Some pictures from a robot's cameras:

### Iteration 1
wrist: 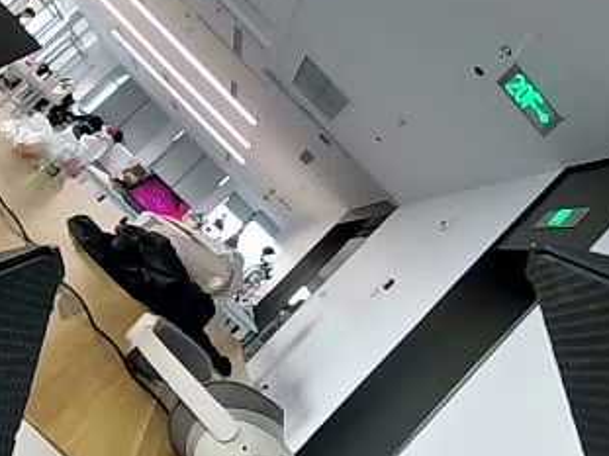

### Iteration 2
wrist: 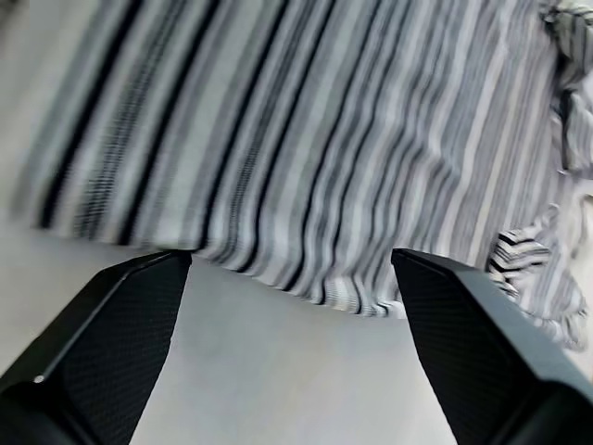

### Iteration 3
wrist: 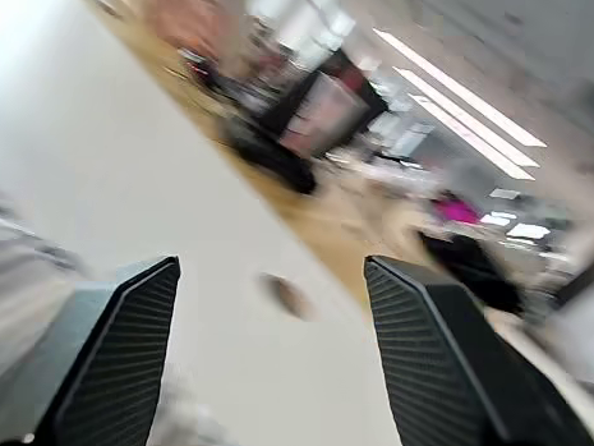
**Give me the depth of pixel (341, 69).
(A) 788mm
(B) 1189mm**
A

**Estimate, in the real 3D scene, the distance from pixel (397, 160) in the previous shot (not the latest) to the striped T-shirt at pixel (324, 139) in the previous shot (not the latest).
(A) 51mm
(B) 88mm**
A

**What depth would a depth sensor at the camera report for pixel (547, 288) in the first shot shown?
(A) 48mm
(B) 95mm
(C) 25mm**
B

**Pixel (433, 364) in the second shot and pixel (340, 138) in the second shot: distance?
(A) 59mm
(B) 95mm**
B

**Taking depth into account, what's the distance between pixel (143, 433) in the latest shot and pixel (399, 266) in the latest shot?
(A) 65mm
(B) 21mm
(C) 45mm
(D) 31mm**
A

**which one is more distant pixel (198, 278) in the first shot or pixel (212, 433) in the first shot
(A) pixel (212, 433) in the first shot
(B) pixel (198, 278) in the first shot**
B

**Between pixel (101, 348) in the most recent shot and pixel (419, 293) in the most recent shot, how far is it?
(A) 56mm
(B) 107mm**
A

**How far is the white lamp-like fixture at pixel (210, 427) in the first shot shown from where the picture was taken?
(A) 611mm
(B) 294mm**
A

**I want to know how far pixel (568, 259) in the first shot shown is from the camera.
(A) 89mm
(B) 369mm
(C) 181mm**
A

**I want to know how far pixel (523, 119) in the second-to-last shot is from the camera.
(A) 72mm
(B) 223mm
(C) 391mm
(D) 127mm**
B

